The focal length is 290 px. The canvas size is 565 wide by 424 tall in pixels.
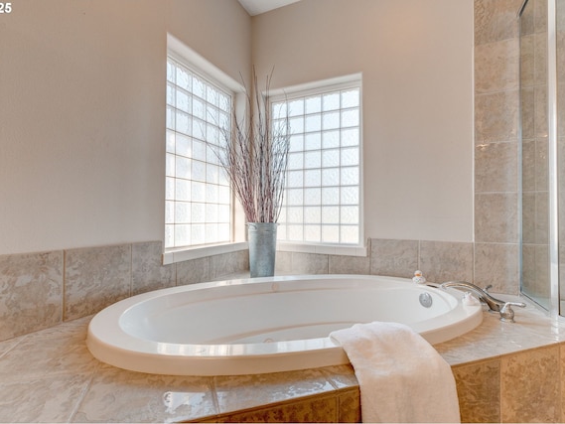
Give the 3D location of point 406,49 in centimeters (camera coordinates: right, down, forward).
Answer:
(87, -114, 204)

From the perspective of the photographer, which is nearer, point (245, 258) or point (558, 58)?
point (558, 58)

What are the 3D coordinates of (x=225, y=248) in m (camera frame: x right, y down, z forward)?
(-0.44, 0.29, 2.28)

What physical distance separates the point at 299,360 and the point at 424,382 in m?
0.36

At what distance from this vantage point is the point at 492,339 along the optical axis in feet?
3.59

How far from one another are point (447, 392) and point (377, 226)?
138 cm

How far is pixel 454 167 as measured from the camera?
1.91 meters

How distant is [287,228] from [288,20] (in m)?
1.77

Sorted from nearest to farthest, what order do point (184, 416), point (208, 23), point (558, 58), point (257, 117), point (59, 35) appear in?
point (184, 416)
point (59, 35)
point (558, 58)
point (208, 23)
point (257, 117)

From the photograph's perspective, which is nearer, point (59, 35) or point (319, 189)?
point (59, 35)

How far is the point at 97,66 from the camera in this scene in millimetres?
1381

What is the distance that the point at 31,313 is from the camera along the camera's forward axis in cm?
113

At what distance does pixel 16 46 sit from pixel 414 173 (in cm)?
216

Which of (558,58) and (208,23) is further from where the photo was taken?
(208,23)

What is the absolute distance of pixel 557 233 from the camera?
1.53m

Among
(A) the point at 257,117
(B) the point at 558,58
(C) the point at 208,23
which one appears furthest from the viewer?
(A) the point at 257,117

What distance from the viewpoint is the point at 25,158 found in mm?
1123

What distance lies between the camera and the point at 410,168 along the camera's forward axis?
203 centimetres

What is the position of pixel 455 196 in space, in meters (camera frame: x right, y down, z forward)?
(1.14, -0.10, 1.91)

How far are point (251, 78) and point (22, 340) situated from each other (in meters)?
2.35

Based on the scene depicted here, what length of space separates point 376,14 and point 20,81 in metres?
2.19

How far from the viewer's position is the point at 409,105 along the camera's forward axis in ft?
6.66

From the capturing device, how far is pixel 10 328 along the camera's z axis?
1.08m
